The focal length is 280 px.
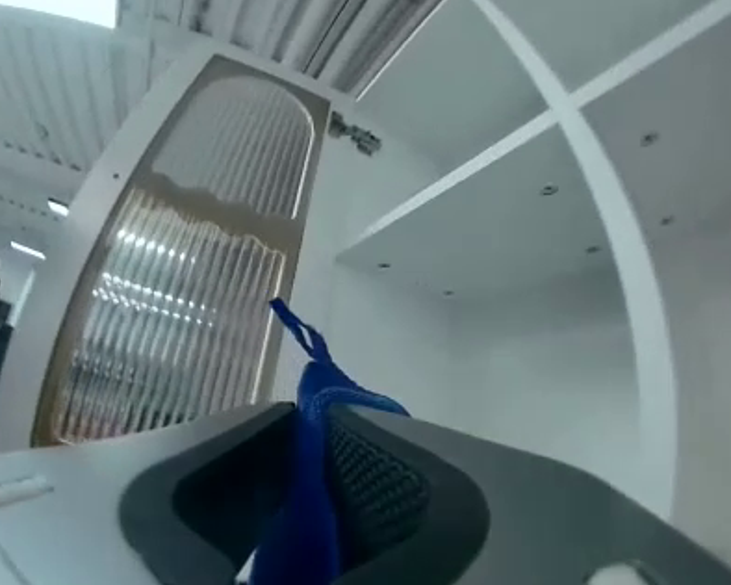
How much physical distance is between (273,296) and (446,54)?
1.427 feet

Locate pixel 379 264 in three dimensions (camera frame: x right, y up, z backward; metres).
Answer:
(0.018, 0.035, -0.352)

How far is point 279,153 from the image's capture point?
341mm

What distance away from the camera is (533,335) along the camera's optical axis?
34.7 cm

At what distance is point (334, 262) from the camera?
345mm

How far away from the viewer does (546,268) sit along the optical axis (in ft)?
1.011

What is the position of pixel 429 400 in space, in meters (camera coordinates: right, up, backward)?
(0.091, -0.150, -0.386)

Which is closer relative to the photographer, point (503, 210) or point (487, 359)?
point (503, 210)

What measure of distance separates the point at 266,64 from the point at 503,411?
641 mm

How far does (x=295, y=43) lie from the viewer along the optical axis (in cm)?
78.6

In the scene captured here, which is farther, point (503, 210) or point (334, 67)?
point (334, 67)

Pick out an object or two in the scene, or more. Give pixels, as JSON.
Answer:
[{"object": "cloth", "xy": [297, 548]}]

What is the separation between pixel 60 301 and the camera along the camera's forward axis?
166 mm

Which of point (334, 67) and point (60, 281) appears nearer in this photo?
point (60, 281)

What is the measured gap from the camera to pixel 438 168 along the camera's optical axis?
1.799 ft

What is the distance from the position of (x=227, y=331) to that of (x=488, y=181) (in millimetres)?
267

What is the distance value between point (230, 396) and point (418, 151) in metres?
0.530

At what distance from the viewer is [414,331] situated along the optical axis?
39.5 cm
